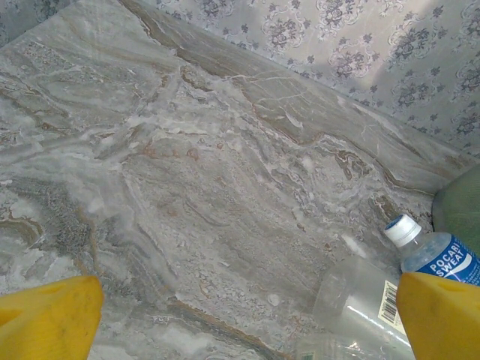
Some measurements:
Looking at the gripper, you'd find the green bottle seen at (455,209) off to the right in this shot.
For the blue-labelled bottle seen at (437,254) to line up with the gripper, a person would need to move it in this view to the left.
